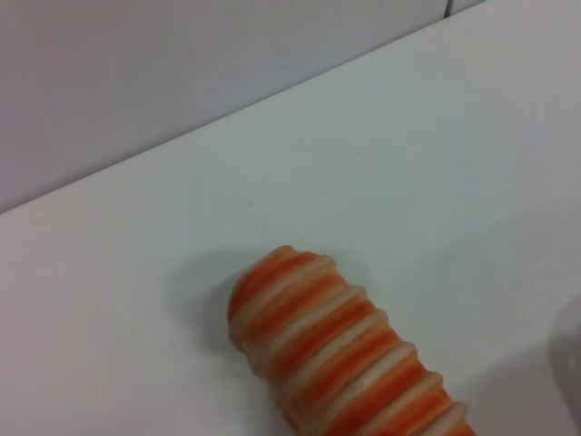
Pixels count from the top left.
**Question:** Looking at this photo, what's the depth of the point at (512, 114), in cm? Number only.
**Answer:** 33.2

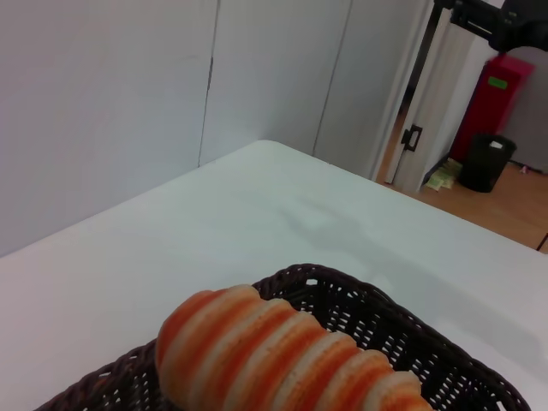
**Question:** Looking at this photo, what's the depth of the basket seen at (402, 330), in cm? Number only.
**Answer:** 41.7

